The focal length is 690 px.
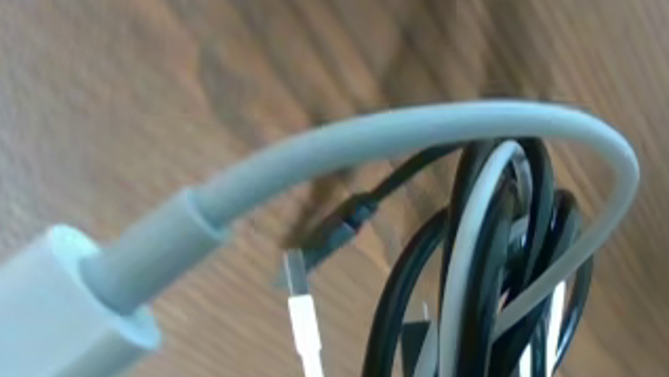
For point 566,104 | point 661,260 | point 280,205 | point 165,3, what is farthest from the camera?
point 661,260

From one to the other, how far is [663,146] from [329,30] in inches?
7.02

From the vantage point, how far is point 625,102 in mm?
282

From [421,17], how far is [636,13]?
10.4cm

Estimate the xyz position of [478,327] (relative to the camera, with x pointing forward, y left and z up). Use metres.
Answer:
(0.086, -0.019, -0.018)

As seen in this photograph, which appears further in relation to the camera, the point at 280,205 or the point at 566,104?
the point at 566,104

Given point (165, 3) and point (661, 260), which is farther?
point (661, 260)

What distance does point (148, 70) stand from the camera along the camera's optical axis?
200 mm

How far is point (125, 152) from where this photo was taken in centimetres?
20.5

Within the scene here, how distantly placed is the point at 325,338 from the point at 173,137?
92mm

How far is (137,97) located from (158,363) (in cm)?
8.5

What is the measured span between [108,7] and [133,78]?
0.063 feet

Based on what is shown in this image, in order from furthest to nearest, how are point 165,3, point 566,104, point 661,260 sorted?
point 661,260
point 566,104
point 165,3

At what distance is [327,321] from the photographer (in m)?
0.251

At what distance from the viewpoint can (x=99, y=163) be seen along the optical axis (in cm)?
20.3

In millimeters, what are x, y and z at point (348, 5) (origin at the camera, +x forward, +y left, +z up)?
(218, -5, 57)

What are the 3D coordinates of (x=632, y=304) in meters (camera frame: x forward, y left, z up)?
(0.327, -0.152, -0.059)

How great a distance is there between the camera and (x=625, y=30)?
0.884 feet

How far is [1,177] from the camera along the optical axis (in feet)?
0.637

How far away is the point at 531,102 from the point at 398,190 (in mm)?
61

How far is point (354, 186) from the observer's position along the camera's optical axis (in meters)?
0.239

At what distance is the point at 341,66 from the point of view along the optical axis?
0.223m

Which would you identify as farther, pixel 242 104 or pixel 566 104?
pixel 566 104
